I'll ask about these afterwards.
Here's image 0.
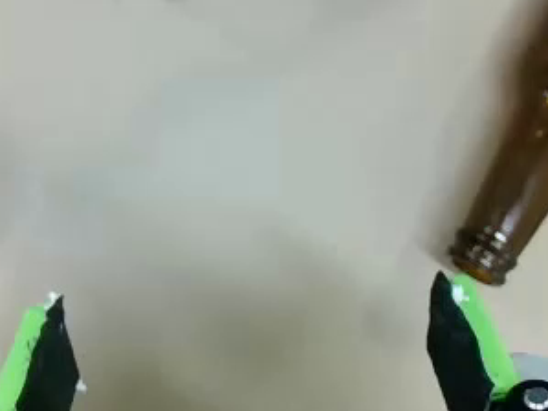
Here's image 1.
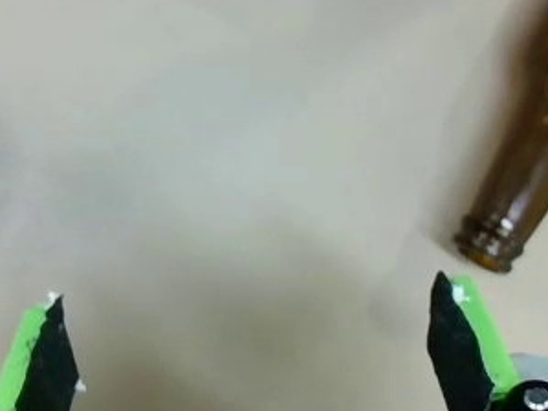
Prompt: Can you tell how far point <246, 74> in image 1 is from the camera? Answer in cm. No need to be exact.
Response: 24

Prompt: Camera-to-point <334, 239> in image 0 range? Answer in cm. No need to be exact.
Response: 24

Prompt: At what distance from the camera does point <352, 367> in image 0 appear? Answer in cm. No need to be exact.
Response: 24

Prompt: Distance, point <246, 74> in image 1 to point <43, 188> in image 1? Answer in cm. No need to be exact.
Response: 9

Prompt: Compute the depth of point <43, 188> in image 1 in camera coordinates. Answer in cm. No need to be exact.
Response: 24

